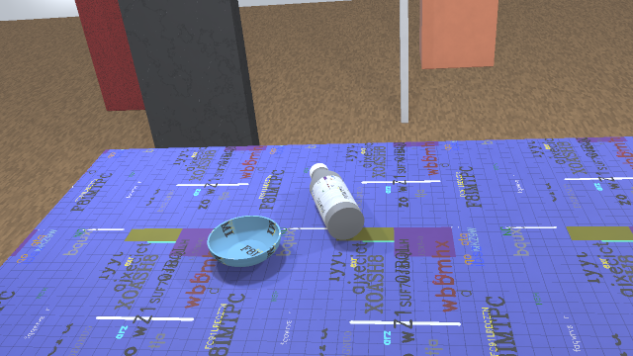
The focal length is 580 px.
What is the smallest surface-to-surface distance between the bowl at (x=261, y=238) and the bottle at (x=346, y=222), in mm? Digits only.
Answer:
61
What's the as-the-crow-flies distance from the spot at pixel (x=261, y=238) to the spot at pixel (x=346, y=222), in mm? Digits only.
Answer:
121
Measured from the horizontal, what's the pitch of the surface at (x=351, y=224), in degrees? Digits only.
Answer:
90
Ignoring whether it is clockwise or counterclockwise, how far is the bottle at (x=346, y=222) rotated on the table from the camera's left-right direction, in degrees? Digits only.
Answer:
76
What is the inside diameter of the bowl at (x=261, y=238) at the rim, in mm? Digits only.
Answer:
93
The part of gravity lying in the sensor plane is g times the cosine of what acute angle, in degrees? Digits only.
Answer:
30
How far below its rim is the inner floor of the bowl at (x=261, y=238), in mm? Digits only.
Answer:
26
